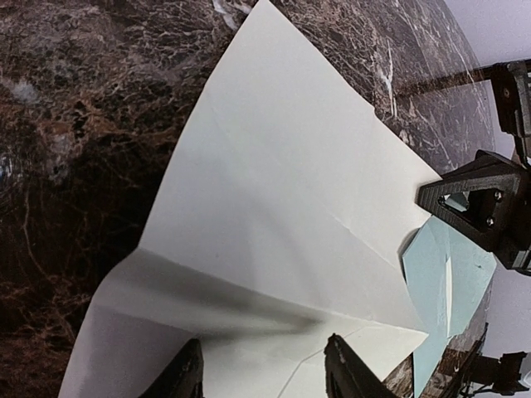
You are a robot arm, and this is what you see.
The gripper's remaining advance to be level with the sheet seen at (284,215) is 4.2 cm.
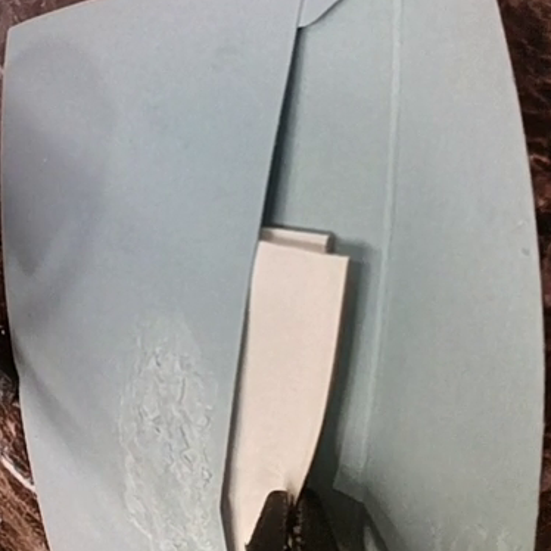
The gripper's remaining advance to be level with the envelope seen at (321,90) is 2.2 cm.
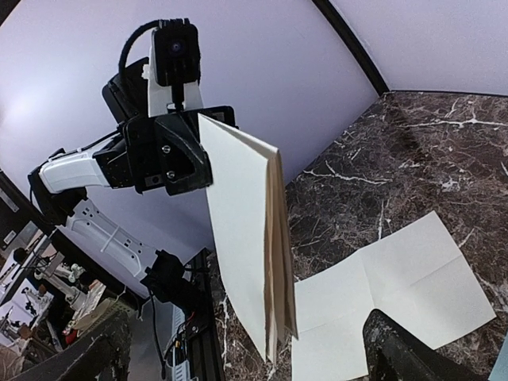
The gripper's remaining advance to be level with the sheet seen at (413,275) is 15.1 cm.
